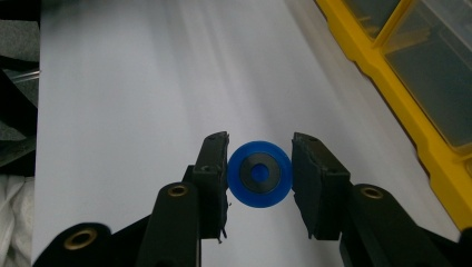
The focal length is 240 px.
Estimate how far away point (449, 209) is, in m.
0.19
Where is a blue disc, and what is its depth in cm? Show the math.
Position in the image: (259, 165)
Edges: (259, 141), (259, 207)
Size in pixels = 207 - 141 = 66 px
Actual size ~ 2.4 cm
Depth = focal length * actual size / size in pixels = 240 * 2.4 / 66 = 8.7 cm
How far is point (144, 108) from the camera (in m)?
0.25
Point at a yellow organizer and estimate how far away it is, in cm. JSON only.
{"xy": [377, 36], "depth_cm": 22.3}
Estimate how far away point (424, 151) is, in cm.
20.0
